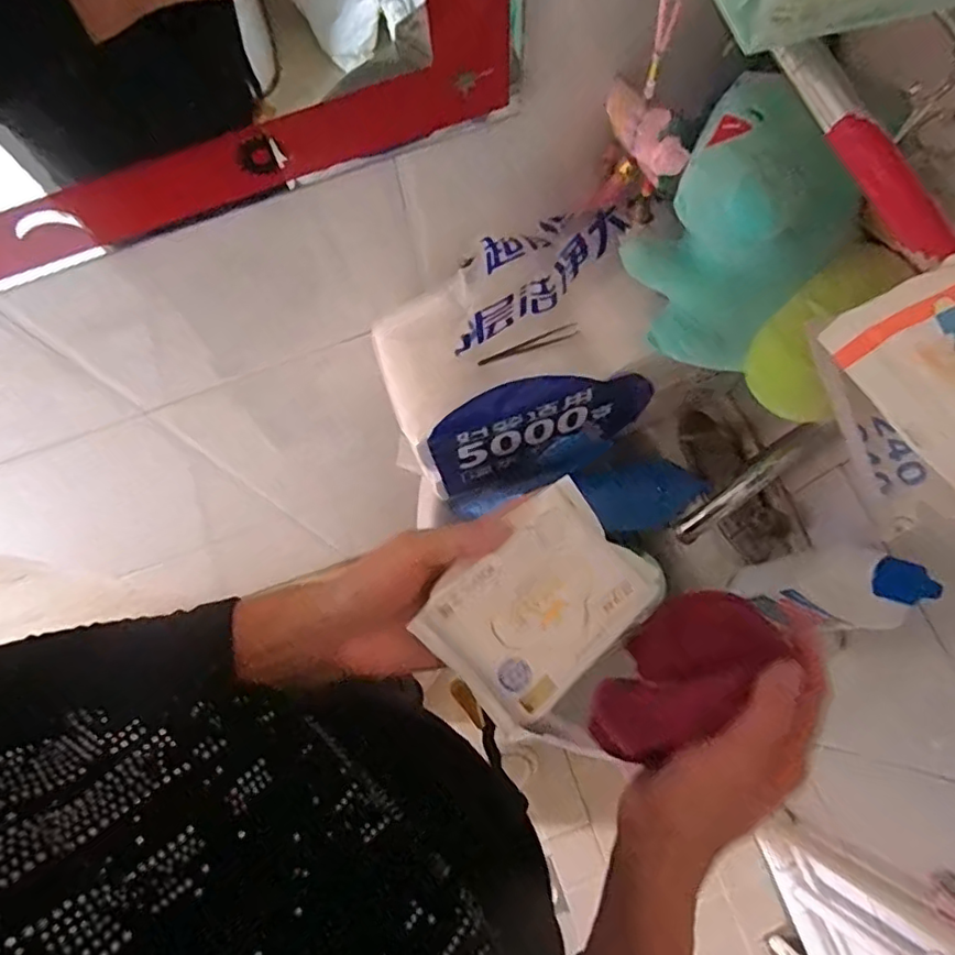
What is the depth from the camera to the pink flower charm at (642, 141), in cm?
43.8
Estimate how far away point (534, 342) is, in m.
0.55
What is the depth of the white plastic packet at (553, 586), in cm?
37.0
